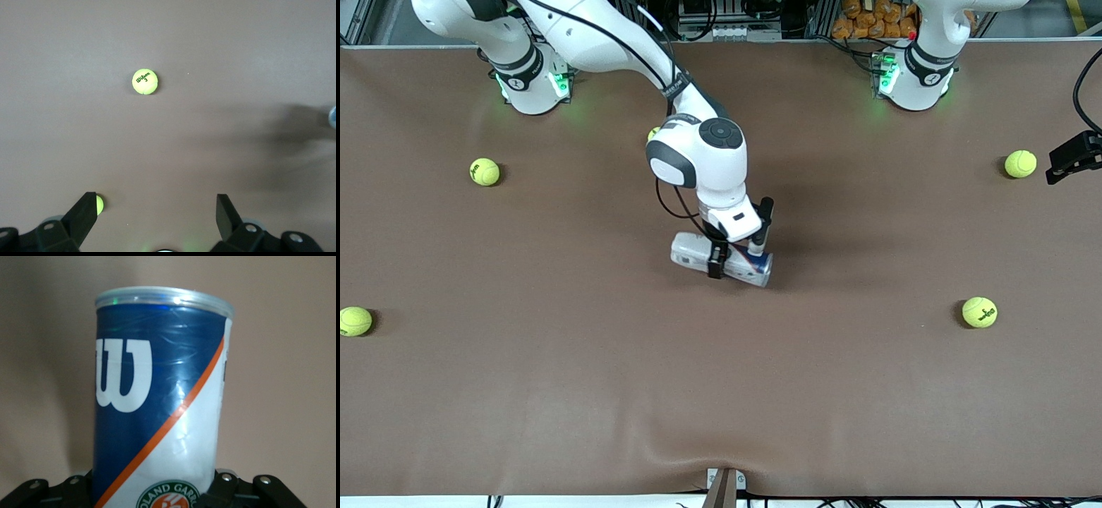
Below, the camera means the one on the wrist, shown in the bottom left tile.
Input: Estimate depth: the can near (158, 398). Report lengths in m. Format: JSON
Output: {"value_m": 0.093}
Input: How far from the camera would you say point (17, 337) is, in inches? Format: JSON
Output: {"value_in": 8.0}
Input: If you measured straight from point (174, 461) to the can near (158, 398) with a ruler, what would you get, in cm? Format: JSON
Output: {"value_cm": 3.1}
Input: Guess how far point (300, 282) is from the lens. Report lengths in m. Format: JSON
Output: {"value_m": 0.300}
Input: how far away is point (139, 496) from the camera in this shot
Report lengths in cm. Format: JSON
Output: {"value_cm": 9.5}
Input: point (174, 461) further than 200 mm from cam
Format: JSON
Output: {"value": false}
